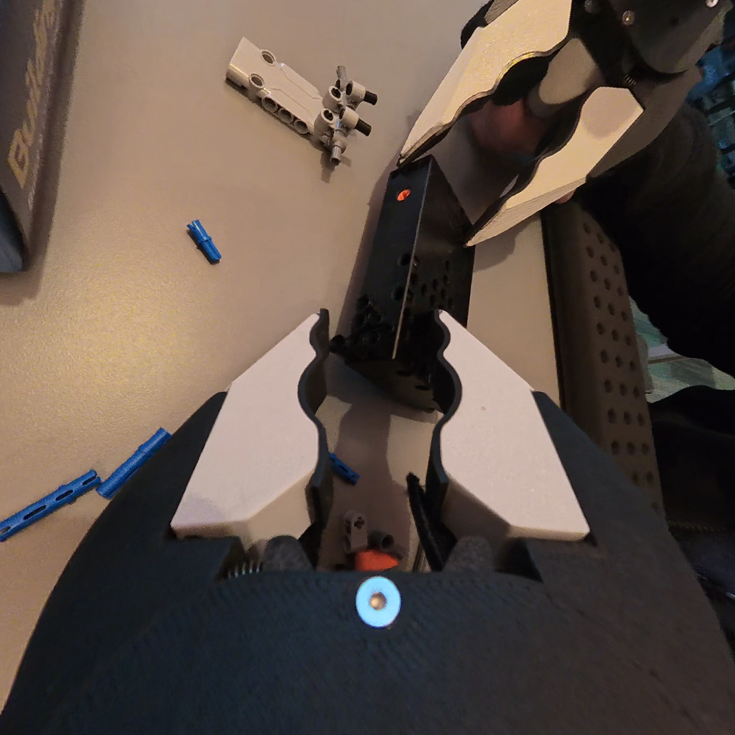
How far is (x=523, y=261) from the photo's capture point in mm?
261

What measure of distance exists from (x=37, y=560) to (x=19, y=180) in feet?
0.330

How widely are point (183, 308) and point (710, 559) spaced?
37.9cm

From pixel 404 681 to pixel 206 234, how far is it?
0.145m

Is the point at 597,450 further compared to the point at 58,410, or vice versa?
the point at 58,410

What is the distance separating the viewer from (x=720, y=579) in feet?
0.825

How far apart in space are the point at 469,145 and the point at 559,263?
0.112 metres

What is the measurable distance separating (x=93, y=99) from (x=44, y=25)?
3.6 cm

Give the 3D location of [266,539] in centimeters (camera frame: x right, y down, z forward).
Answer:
(-1.8, 3.1, 6.7)

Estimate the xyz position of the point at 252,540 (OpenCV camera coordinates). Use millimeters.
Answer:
(-20, 30, 66)

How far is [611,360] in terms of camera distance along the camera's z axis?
26.3 centimetres

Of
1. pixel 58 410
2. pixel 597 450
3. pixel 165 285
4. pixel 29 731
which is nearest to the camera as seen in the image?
pixel 29 731

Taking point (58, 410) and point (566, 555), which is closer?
point (566, 555)

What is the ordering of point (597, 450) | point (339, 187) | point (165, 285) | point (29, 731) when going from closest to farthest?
point (29, 731) < point (597, 450) < point (165, 285) < point (339, 187)

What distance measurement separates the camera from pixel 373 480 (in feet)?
0.540

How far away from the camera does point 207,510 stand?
6.7 centimetres

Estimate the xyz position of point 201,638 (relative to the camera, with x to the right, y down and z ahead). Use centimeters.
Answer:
(-2.1, 3.4, 4.8)

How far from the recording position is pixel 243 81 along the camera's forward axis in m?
0.156

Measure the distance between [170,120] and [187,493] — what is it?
14.9 centimetres

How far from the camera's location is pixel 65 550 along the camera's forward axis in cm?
10.9

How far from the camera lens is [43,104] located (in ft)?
0.335

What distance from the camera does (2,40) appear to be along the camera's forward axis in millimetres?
74
